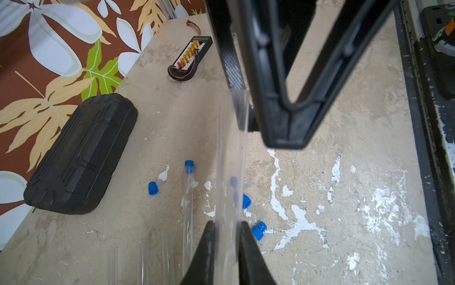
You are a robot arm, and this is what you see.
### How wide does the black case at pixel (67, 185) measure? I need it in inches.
5.7

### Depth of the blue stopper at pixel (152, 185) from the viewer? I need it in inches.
11.7

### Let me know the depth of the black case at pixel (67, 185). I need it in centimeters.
28.0

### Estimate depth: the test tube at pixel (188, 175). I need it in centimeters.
29.6

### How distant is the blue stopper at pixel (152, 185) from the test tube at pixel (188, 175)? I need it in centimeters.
7.0

